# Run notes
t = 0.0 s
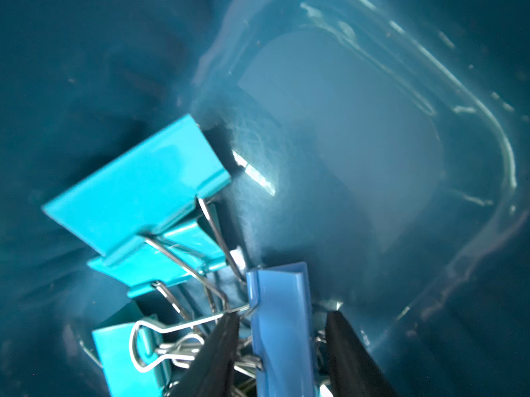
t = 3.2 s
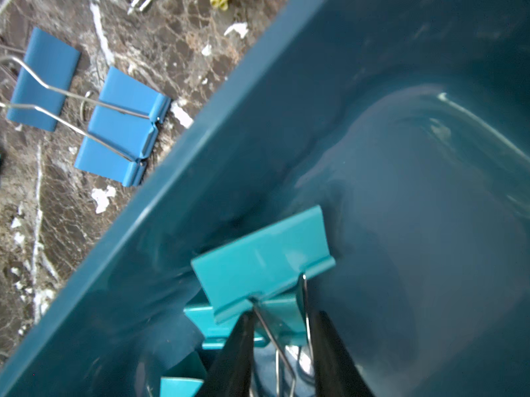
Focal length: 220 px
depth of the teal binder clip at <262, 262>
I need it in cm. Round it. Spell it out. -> Eight centimetres.
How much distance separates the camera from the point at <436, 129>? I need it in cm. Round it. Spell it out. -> Nine centimetres.
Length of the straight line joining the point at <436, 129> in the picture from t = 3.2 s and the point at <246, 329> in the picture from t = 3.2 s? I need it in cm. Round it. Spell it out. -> Eleven centimetres.
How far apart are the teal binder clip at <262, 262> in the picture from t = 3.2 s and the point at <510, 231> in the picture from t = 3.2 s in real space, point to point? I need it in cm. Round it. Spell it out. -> Ten centimetres.
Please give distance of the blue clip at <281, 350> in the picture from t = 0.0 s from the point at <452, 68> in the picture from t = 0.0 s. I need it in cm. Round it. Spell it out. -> Twelve centimetres.
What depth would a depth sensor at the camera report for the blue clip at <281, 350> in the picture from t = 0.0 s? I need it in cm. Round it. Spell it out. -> Eight centimetres.
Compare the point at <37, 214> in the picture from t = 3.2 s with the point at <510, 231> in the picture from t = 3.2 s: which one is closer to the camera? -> The point at <510, 231> in the picture from t = 3.2 s.
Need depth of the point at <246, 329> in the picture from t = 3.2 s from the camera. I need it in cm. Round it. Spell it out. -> Eight centimetres.
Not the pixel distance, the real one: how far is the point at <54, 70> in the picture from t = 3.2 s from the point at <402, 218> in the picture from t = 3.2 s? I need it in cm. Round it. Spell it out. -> Twenty centimetres.
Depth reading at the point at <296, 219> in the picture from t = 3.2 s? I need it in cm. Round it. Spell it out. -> Eight centimetres.
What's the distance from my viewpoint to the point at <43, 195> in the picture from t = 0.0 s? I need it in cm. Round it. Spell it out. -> Seven centimetres.
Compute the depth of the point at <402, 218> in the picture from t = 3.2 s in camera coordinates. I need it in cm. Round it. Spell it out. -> Nine centimetres.
